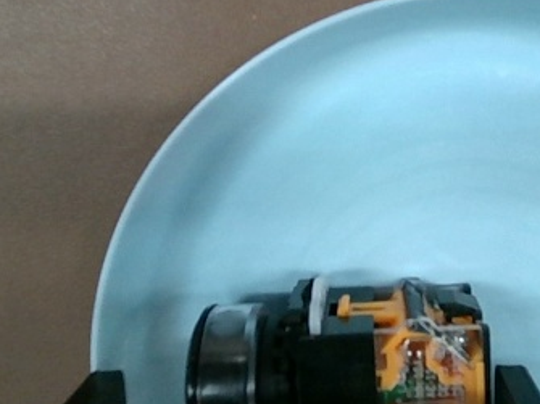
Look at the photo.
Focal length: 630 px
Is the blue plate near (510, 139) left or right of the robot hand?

Right, judging by the image.

